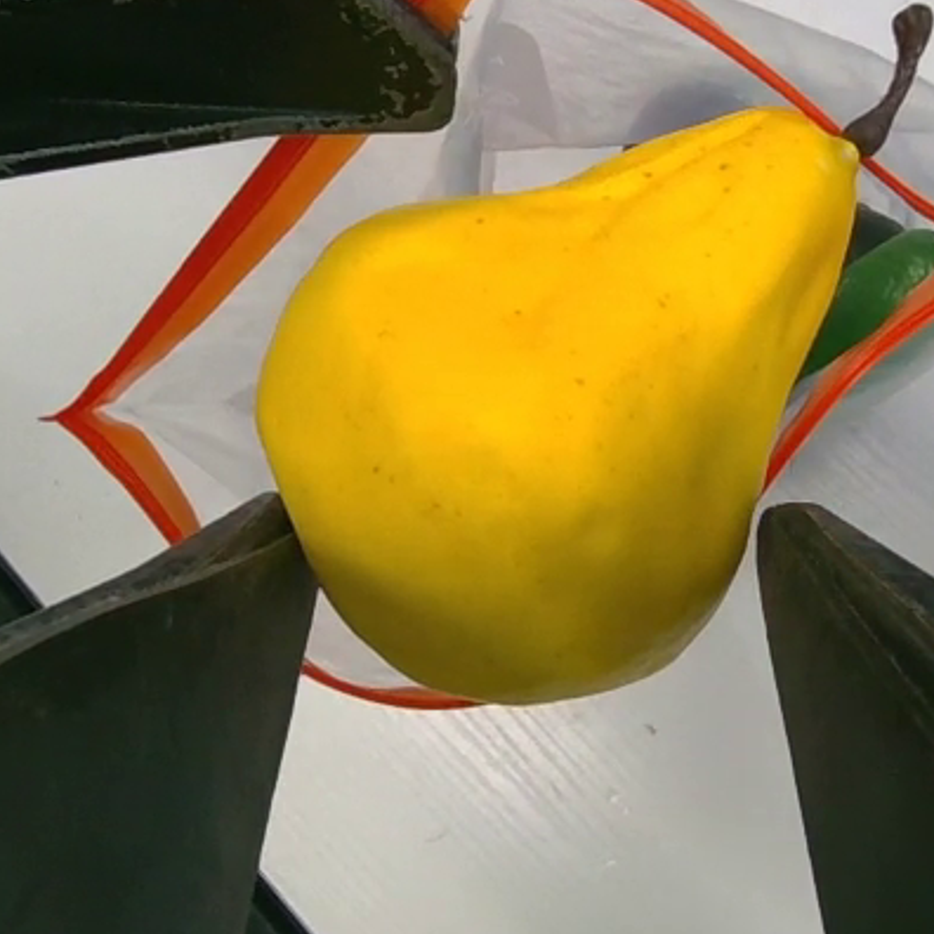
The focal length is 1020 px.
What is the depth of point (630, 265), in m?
0.121
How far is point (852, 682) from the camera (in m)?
0.104
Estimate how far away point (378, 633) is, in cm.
12.3
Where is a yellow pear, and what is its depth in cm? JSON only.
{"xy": [541, 343], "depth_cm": 11.7}
